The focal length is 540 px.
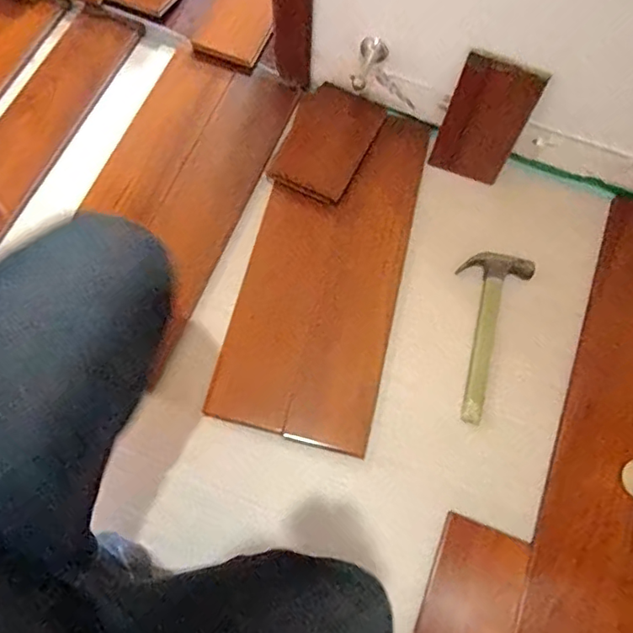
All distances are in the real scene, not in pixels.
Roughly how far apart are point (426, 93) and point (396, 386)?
54.1cm

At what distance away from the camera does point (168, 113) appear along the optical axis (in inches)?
39.88

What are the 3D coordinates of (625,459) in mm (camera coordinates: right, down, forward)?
(467, 216, 811)

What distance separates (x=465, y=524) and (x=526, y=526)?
3.43 inches

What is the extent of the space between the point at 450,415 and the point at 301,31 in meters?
0.707

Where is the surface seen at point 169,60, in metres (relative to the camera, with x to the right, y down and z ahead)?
(-0.296, -0.517, 1.082)

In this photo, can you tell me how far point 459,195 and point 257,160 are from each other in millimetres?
373

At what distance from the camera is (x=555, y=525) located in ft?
2.635

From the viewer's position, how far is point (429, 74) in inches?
37.85

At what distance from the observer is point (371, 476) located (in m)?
0.819

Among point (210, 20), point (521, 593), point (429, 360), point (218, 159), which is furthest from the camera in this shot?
point (210, 20)

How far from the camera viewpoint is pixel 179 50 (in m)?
1.065

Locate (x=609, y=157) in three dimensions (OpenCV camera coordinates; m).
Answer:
(0.495, -0.269, 0.909)

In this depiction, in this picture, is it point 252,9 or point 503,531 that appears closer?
point 503,531

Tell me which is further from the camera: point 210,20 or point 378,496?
point 210,20

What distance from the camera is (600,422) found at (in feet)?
2.749

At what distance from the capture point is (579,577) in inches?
30.26

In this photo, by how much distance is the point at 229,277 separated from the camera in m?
0.895

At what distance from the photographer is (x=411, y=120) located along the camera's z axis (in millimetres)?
1018

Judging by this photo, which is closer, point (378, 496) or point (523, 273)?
point (378, 496)

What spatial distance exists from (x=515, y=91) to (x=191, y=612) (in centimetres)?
85.7

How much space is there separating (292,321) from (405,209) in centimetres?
29.4

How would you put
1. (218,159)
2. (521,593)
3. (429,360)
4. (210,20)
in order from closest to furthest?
1. (521,593)
2. (429,360)
3. (218,159)
4. (210,20)
